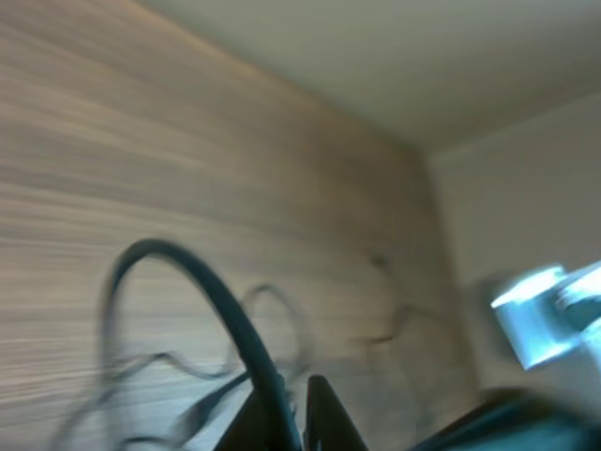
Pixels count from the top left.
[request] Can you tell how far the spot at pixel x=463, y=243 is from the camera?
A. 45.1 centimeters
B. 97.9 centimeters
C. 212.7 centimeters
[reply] B.
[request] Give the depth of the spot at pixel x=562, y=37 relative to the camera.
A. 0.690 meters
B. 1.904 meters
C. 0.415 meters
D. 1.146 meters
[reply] A.
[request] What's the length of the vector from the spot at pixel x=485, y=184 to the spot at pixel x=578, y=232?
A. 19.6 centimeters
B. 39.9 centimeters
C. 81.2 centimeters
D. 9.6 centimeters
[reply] A.
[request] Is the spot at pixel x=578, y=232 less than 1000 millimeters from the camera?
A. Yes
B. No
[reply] A.
